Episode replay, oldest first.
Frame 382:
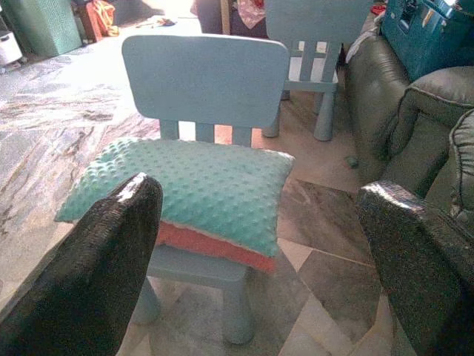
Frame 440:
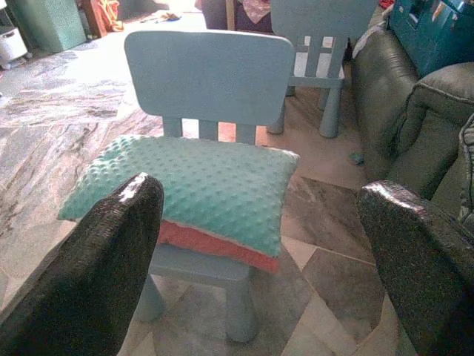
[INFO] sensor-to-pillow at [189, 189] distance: 55 cm.
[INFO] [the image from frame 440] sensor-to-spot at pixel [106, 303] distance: 6 cm.
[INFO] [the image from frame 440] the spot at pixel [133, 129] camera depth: 154 cm.
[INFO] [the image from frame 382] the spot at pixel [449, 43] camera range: 74 cm.
